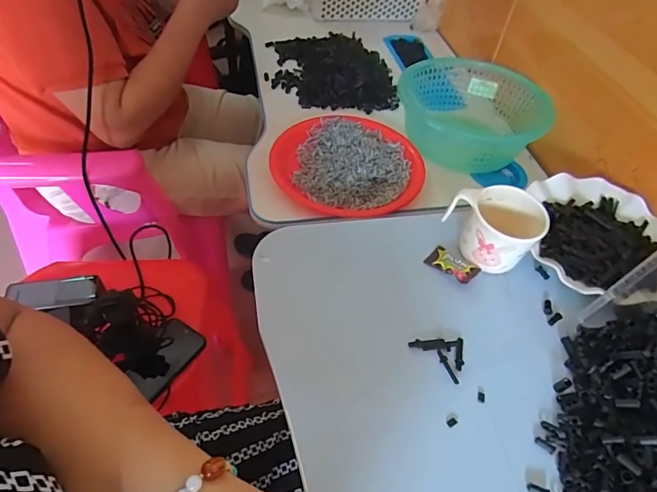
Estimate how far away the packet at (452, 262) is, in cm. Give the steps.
Edges: (430, 253), (473, 278)
Physical size ~ 5.4 cm
Size in the image = sqrt((473 - 430)**2 + (278 - 253)**2) = 50 px
Focal length ~ 430 px
Depth = focal length * physical size / size in the image = 430 * 5.4 / 50 = 46.4 cm
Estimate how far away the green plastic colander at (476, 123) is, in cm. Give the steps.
Edges: (404, 115), (555, 115)
Physical size ~ 24.8 cm
Size in the image = 555 - 404 = 151 px
Depth = focal length * physical size / size in the image = 430 * 24.8 / 151 = 70.6 cm
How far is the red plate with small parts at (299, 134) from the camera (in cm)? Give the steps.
Edges: (268, 166), (424, 166)
Physical size ~ 23.9 cm
Size in the image = 424 - 268 = 156 px
Depth = focal length * physical size / size in the image = 430 * 23.9 / 156 = 65.9 cm
